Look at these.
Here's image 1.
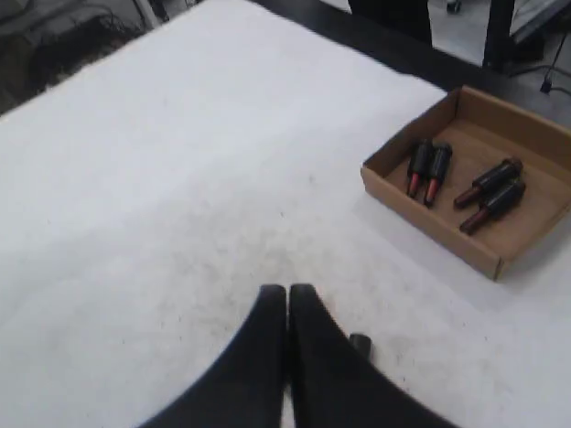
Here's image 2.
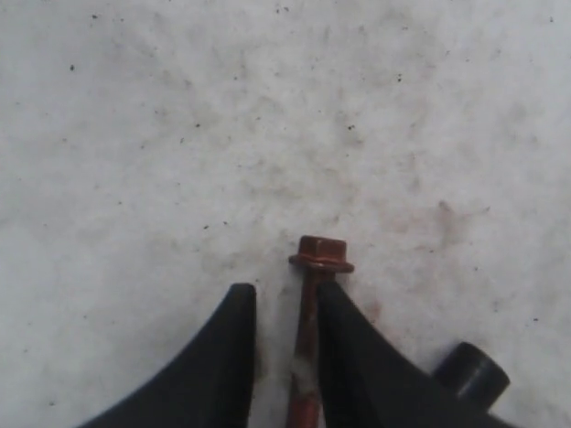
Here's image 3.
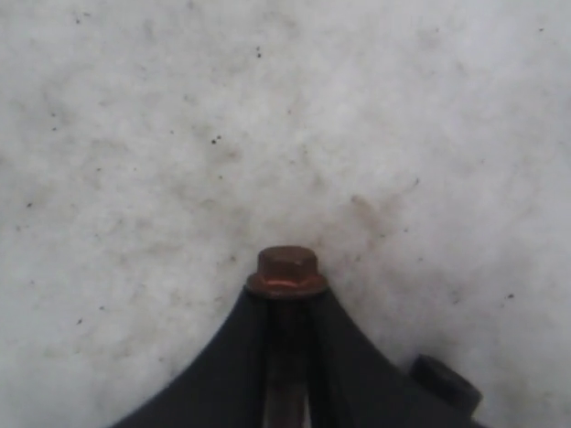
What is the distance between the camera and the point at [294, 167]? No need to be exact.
12 centimetres
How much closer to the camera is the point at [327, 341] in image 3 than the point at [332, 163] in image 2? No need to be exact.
6 centimetres
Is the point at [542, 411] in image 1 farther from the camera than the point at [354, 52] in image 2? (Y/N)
Y
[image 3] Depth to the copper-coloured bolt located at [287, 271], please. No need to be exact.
11 centimetres
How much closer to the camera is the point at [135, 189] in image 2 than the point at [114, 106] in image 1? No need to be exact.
51 centimetres
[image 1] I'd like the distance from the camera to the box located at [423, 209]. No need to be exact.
39 centimetres
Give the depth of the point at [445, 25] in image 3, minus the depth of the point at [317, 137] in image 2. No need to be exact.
-3 centimetres
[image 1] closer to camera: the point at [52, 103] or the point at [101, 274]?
the point at [101, 274]
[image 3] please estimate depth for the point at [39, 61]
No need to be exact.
12 centimetres
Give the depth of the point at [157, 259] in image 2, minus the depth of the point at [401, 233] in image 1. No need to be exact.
-29 centimetres
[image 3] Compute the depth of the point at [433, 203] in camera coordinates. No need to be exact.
12 centimetres
